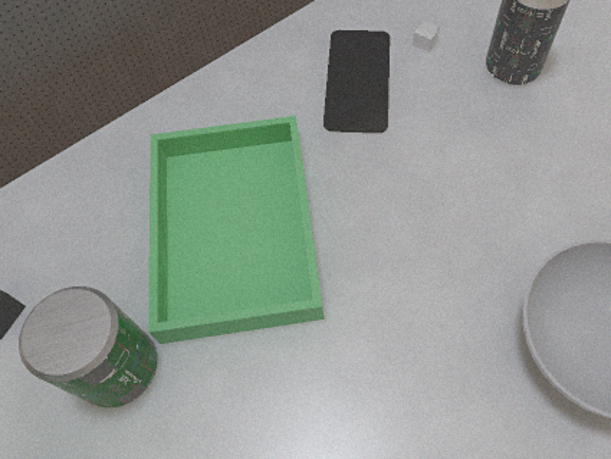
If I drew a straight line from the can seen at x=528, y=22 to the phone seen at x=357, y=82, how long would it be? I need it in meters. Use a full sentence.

The direct distance between the can seen at x=528, y=22 and the phone seen at x=357, y=82 works out to 0.196 metres.

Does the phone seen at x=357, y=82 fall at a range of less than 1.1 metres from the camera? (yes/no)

Yes

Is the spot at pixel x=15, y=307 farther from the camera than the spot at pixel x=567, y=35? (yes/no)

No

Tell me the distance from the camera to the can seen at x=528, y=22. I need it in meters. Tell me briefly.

The depth of the can seen at x=528, y=22 is 0.582 metres.

